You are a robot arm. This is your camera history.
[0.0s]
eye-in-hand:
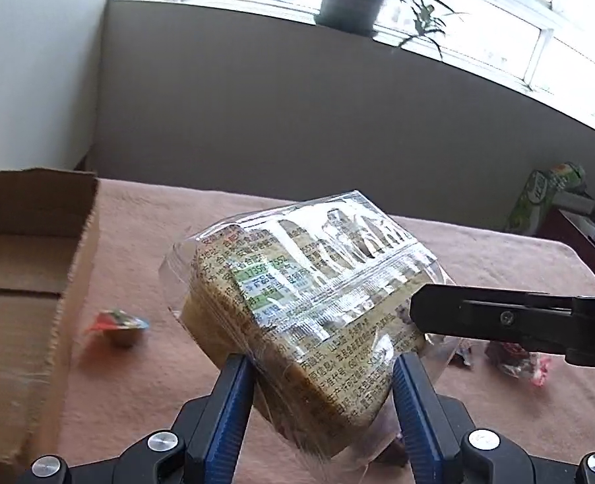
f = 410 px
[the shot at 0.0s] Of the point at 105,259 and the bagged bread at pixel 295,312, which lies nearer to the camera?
The bagged bread at pixel 295,312.
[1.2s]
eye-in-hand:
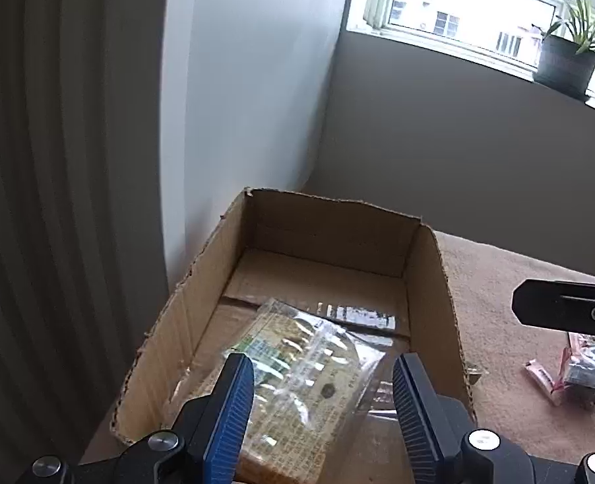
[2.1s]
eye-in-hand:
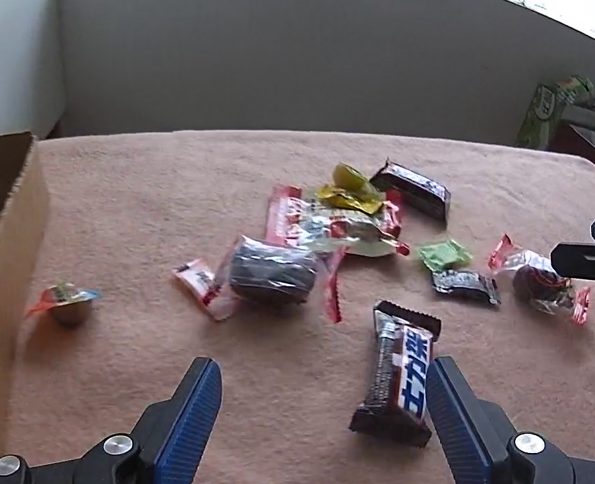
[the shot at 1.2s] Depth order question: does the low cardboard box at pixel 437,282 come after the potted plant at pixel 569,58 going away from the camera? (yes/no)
No.
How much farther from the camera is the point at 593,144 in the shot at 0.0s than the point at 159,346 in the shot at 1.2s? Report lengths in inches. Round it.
29 in.
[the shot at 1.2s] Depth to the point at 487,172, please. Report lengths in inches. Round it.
32 in.
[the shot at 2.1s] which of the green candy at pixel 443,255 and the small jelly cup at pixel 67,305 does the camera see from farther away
The green candy.
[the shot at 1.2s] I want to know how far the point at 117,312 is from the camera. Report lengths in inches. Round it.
12 in.
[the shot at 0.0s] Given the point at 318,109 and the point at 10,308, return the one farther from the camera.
The point at 318,109.
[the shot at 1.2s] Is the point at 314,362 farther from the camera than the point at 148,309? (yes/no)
No.
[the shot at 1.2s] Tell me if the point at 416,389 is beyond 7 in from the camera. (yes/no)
No.
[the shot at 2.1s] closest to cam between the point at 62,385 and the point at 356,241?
The point at 62,385.
